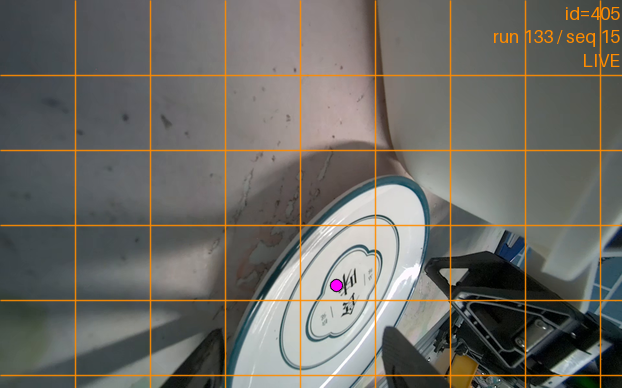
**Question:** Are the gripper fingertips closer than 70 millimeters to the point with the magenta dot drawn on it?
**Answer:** yes

